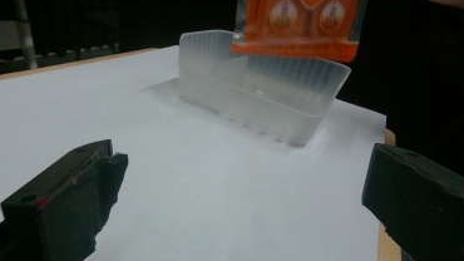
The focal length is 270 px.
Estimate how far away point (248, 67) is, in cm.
48.4
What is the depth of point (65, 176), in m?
0.07
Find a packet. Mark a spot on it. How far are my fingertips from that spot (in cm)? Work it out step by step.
Where the fingertips would meet: pixel (239, 160), depth: about 11.2 cm
Packet: pixel (296, 25), depth: about 36.1 cm
Ahead = object depth - fingertip depth = 36.1 - 11.2 = 24.9 cm
Right of the fingertips: about 10.1 cm
Down from the fingertips: about -16.5 cm
Total distance = sqrt(ahead^2 + right^2 + down^2) = sqrt(24.9^2 + 10.1^2 + (-16.5)^2) = 31.5 cm
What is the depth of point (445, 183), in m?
0.07
